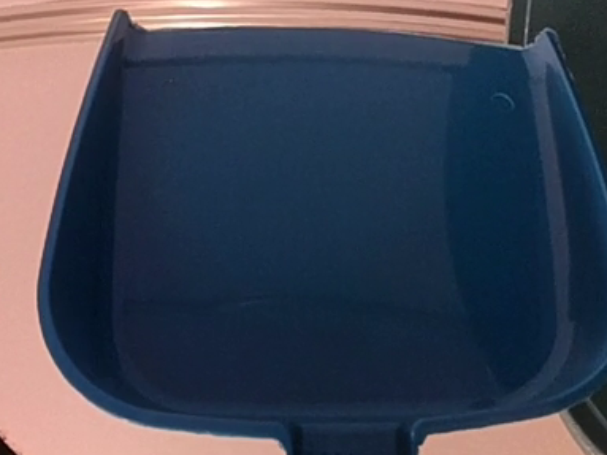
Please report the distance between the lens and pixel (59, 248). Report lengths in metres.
0.098 m
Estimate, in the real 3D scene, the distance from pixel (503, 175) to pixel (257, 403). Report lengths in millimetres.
79 mm
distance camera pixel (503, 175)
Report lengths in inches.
5.1 in
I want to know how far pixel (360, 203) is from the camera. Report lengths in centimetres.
12.7 cm
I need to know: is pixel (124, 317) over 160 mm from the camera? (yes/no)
no
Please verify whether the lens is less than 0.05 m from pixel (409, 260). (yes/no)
no
